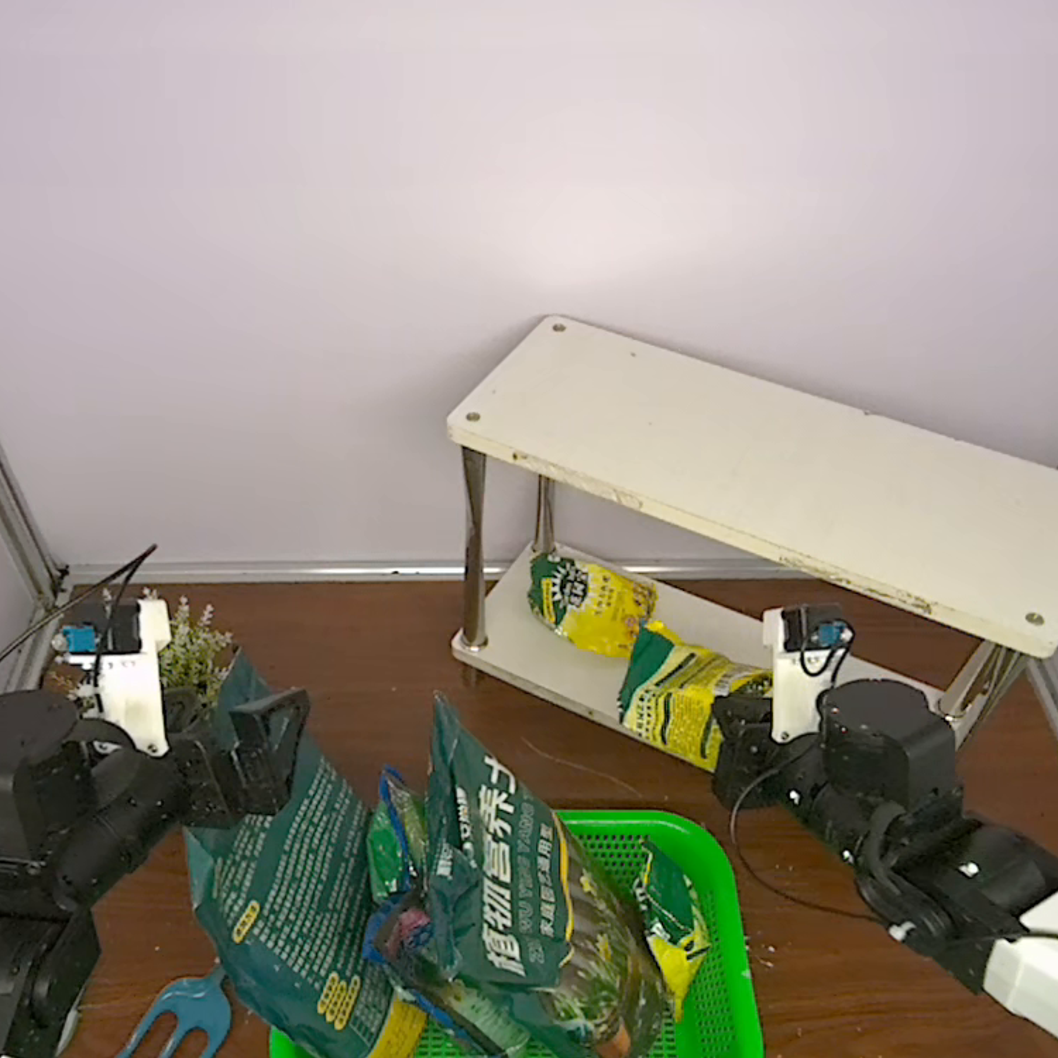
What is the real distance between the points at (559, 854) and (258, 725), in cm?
28.5
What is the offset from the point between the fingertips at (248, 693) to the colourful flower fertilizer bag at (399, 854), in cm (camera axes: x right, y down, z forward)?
9.5, 12.6, 9.3
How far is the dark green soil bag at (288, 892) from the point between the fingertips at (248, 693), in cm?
14.8
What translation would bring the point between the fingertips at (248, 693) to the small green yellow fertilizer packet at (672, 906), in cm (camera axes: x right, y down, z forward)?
31.7, 18.1, 16.0
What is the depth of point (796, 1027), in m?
0.880
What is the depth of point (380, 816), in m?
0.782
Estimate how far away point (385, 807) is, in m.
0.780
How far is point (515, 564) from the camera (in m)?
1.168
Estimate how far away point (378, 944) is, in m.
0.705
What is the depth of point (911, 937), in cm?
56.2
